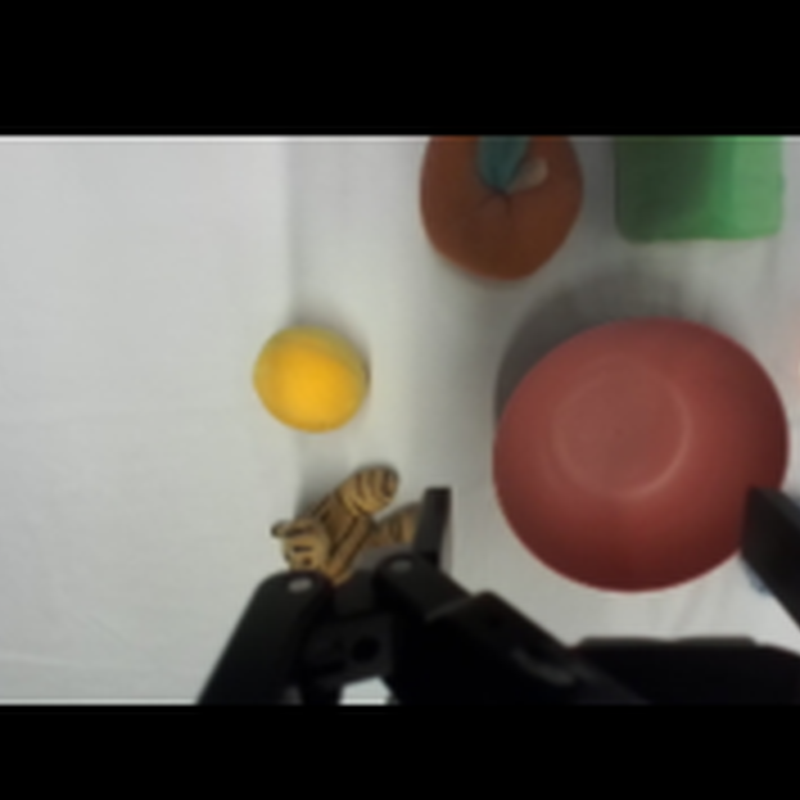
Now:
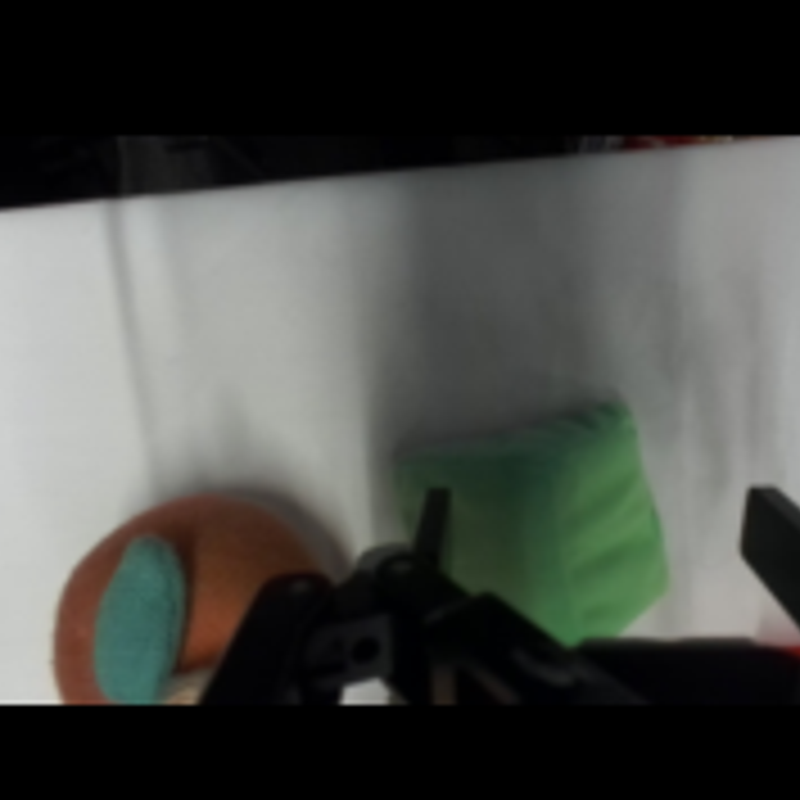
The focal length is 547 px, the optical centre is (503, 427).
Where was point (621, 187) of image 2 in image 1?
out of view
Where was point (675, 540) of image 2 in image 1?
[786, 204]
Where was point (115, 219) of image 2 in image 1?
out of view
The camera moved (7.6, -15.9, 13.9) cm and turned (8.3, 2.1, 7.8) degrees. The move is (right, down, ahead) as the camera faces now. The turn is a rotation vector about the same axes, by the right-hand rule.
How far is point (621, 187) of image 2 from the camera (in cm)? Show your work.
Match in image 1: out of view, so can't triangulate
Depth by eye ≈ 21.0 cm
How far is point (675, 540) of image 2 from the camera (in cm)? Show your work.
Match in image 1: (786, 204)
Lens distortion: small
Without the rotation = (786, 204) rotated by (-8.3, -2.1, -7.8) degrees = (722, 263)
Parallax in y = 263 − 540 = -277 px
Pixels from centre = 263 − 427 = -164 px
Depth = (focal length × move down − pixels from centre × move ahead) / parallax = (547 × (-15.9) − (-164) × 13.9) / (-277) = (-8697.3 − (-2279.6)) / (-277) = -6417.7 / (-277) = 23.2 cm
